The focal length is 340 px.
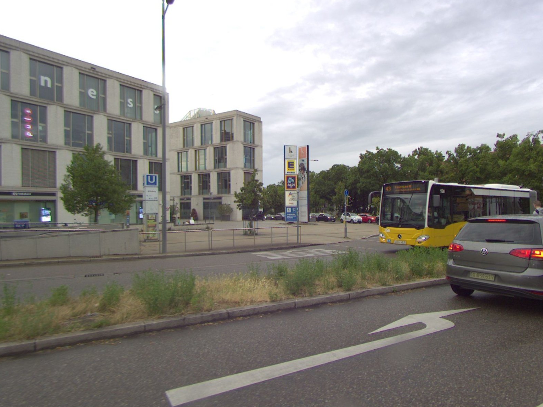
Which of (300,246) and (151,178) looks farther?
(151,178)

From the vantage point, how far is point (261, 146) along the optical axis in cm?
5681

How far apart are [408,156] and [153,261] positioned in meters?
61.6

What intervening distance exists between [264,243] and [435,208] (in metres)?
7.84

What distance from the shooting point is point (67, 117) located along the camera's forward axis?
33.3 m

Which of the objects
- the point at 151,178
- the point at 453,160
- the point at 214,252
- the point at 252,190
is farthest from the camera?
the point at 453,160

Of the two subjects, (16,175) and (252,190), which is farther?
(16,175)

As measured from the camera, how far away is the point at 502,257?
4.94 metres

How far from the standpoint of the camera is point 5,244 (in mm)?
11609

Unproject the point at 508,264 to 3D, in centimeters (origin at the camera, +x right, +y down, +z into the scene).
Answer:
(343, 85, 487)

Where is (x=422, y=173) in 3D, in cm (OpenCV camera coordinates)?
(2987, -571, 6695)

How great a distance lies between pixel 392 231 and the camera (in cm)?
1499

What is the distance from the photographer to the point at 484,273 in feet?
16.6

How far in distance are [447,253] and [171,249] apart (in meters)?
11.4

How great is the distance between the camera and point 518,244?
480 cm

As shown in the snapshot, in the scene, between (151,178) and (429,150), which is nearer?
(151,178)

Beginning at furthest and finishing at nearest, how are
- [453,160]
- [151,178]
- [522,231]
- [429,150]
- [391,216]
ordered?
[429,150] → [453,160] → [151,178] → [391,216] → [522,231]

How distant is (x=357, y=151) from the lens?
224 feet

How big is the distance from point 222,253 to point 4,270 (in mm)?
6815

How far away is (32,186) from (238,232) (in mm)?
20947

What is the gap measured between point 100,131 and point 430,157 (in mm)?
66819

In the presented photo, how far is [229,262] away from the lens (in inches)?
442

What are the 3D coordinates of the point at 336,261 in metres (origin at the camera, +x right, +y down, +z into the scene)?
(1.45, 1.25, 7.55)
